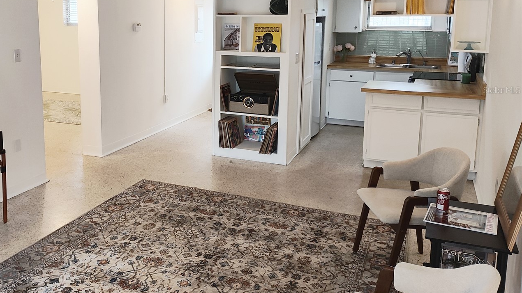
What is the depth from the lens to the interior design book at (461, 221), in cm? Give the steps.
Edge pixels: (426, 211), (497, 224)
Physical size parallel to the image plane ≈ 35.8 cm
Size in pixels = √((497 − 426)² + (224 − 211)²) = 72 px
Focal length ≈ 470 px
Distance = focal length × physical size ÷ size in pixels = 470 × 35.8 ÷ 72 = 233.7 cm
